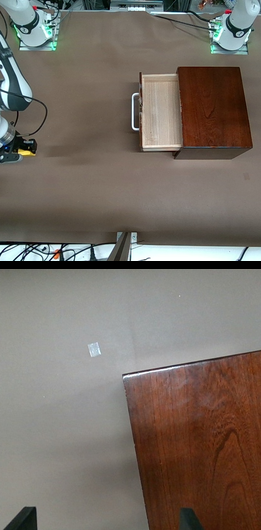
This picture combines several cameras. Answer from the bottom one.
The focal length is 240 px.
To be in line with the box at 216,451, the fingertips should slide 0.16m right.
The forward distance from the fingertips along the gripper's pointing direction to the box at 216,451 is 0.23m.
